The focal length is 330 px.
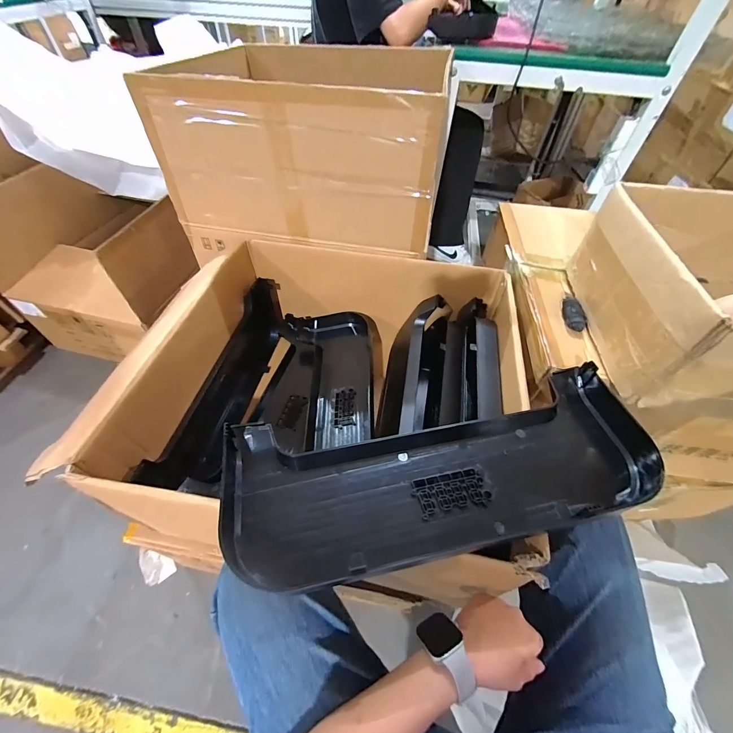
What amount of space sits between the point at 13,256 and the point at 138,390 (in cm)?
100.0

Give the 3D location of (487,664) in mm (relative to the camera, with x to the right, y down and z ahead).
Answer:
(119, 293, 327)

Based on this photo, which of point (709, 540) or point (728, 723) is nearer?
point (728, 723)

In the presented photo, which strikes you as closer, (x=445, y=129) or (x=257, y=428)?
(x=257, y=428)

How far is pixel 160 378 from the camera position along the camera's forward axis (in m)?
0.533

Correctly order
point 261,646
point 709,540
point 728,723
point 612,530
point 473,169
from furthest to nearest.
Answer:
point 473,169, point 709,540, point 728,723, point 612,530, point 261,646

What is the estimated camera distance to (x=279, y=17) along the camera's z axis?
1.397 m

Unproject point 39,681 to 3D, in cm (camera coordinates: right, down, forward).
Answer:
(-65.7, 63.4, 67.0)

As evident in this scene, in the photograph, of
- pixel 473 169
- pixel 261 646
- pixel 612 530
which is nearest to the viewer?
pixel 261 646

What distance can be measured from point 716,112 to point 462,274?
60.23 inches

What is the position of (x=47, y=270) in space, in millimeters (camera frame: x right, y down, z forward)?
(-997, -299, 1041)

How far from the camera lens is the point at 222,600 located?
0.376 meters

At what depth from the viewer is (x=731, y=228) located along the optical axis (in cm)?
56.4

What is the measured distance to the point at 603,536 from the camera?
421 mm

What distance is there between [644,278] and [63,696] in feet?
4.061

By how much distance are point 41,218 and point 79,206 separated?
155 mm

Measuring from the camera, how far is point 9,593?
2.482ft

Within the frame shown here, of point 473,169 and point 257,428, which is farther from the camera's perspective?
point 473,169

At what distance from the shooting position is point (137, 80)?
562 mm

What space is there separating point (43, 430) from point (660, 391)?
148.3 cm

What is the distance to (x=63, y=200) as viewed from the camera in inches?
45.29

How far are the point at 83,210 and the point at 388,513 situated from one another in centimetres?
155.2

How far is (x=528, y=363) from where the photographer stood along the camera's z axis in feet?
1.818
